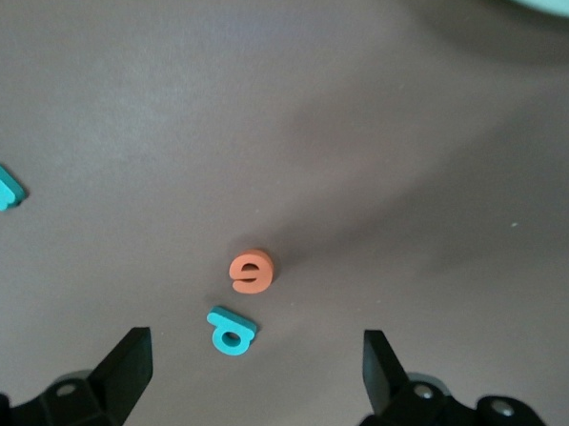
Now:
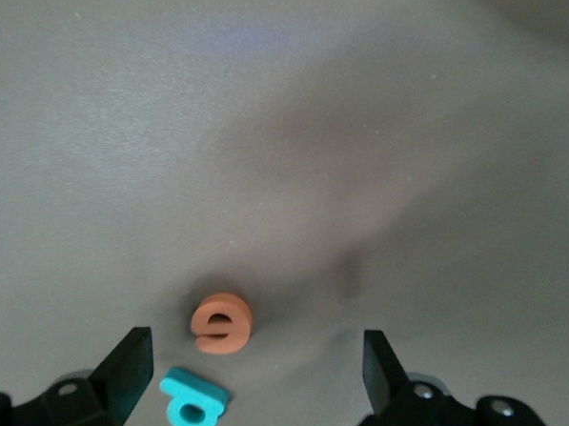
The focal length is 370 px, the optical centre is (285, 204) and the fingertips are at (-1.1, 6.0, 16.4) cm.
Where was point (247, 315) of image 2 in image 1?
[270, 265]
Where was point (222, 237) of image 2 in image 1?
[250, 208]
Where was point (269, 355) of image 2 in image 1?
[287, 294]
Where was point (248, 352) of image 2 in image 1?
[271, 291]
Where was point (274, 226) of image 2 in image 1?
[289, 198]
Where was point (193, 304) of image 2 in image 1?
[231, 257]
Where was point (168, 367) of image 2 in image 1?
[212, 305]
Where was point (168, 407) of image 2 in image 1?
[213, 334]
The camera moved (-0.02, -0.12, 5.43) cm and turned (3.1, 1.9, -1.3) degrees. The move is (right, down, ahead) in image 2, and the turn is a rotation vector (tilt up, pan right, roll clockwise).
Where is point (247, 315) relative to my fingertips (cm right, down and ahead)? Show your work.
Same point in image 1: (270, 265)
Lens distortion: small
Without the rotation = (270, 265) rotated by (-3.1, -1.9, 1.3) degrees = (256, 285)
Shift in y = 285 - 315 = -30 px
Pixels from centre = 285 - 204 = 81 px
Depth = (focal length * move down - pixels from centre * move ahead) / shift = (370 * (-0.12) - 81 * 5.43) / (-30) = (-44.4 - 439.83) / (-30) = -484.23 / (-30) = 16.1 cm
Right of the camera = (x - centre x) * depth / focal length = (247 - 285) * 16.1 / 370 = -1.7 cm
Down from the camera = (y - centre y) * depth / focal length = (315 - 204) * 16.1 / 370 = 4.8 cm
Offset = (right, down, depth) - fingertips = (-1.7, 4.8, 16.1) - (-1.1, 6.0, 16.4) = (-0.6, -1.2, -0.3) cm
Is that point where the fingertips would close? maybe
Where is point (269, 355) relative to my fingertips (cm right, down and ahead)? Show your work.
Same point in image 1: (287, 294)
Lens distortion: small
Without the rotation = (287, 294) rotated by (-3.1, -1.9, 1.3) degrees = (272, 315)
Shift in y = 315 - 355 = -40 px
Pixels from centre = 315 - 204 = 111 px
Depth = (focal length * move down - pixels from centre * move ahead) / shift = (370 * (-0.12) - 111 * 5.43) / (-40) = (-44.4 - 602.73) / (-40) = -647.13 / (-40) = 16.2 cm
Right of the camera = (x - centre x) * depth / focal length = (269 - 285) * 16.2 / 370 = -0.7 cm
Down from the camera = (y - centre y) * depth / focal length = (355 - 204) * 16.2 / 370 = 6.6 cm
Offset = (right, down, depth) - fingertips = (-0.7, 6.6, 16.2) - (-1.1, 6.0, 16.4) = (0.4, 0.6, -0.2) cm
Is that point where the fingertips would close? yes
